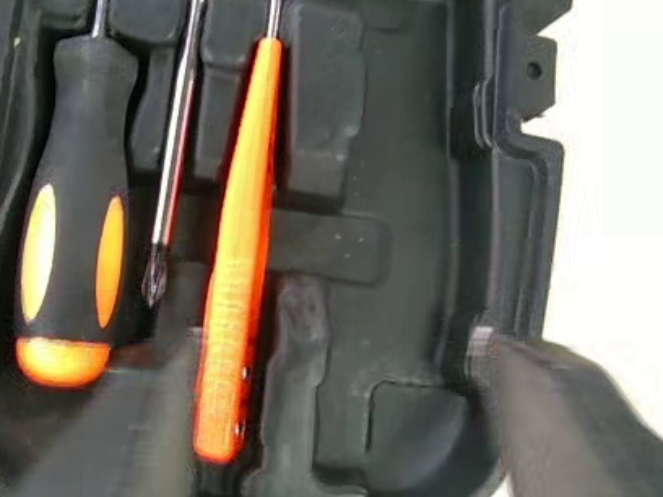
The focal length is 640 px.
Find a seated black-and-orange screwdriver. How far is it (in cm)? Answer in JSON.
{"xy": [238, 275], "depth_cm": 15.4}
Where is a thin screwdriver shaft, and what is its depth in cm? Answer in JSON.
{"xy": [155, 281], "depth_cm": 15.1}
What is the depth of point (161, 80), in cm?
15.6
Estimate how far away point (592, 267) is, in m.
0.181
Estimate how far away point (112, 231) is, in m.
0.146
